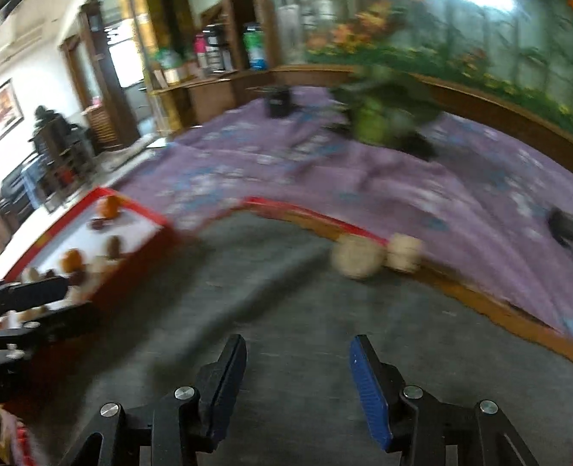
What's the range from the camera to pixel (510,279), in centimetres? Roughly 16.0 centimetres.
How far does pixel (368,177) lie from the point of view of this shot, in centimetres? Around 28.0 centimetres.
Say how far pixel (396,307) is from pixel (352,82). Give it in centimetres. My estimate is 28.7 centimetres.
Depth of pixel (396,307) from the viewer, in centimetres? Roughly 16.2 centimetres.
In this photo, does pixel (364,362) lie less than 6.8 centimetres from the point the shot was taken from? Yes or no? no
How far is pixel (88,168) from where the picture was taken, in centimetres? I'd estimate 273.1 centimetres.
